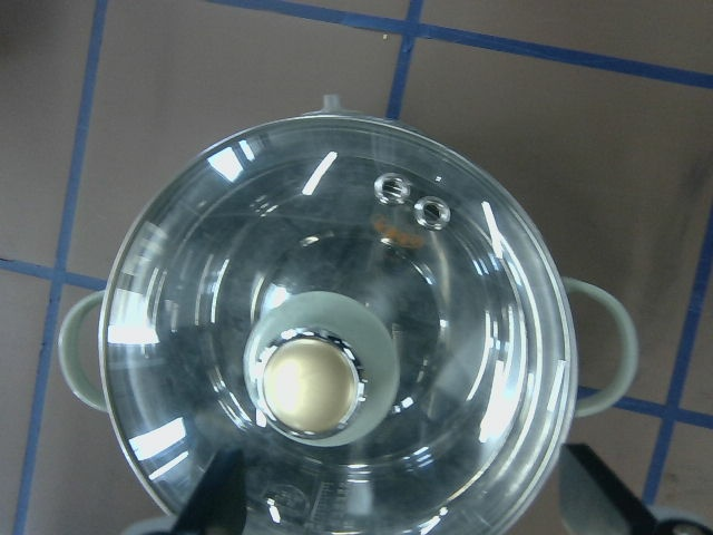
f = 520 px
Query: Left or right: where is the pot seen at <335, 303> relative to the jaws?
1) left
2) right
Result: 1
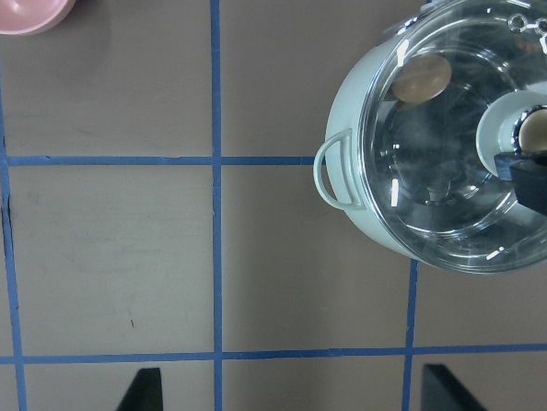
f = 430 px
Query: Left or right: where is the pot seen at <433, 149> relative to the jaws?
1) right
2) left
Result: 1
